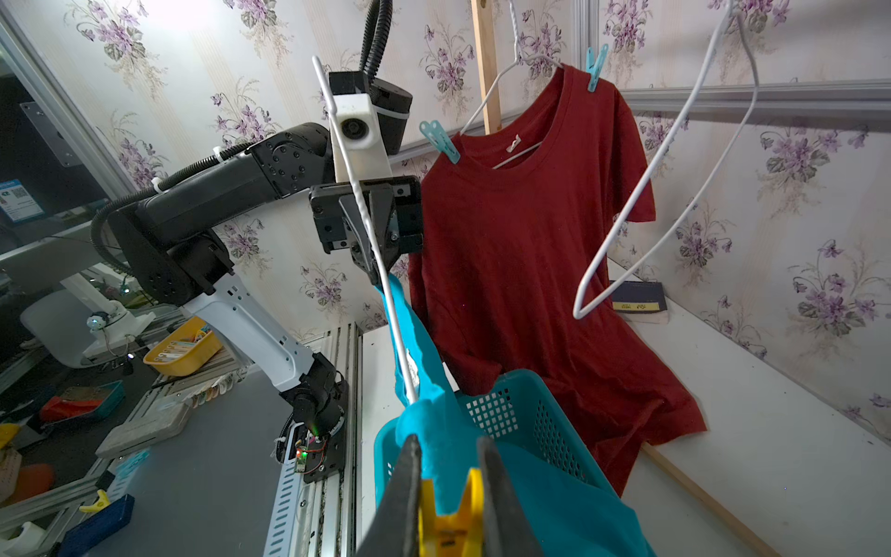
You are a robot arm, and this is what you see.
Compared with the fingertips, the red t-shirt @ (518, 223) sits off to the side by nine centimetres to the right.
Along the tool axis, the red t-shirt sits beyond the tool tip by thirty-seven centimetres.
